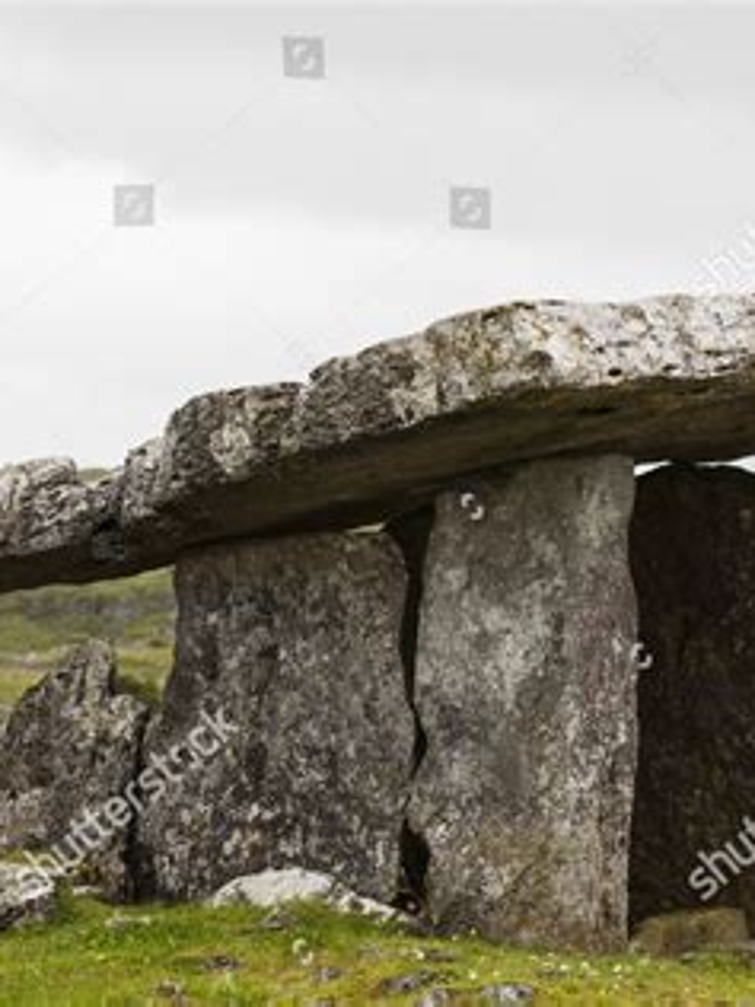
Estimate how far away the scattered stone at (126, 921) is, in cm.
1591.4
